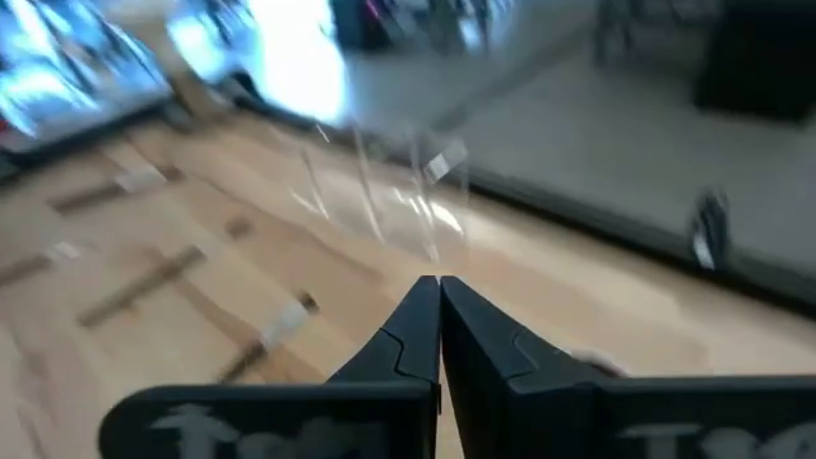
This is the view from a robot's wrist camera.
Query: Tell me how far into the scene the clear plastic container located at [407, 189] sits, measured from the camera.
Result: 42.1 cm from the camera.
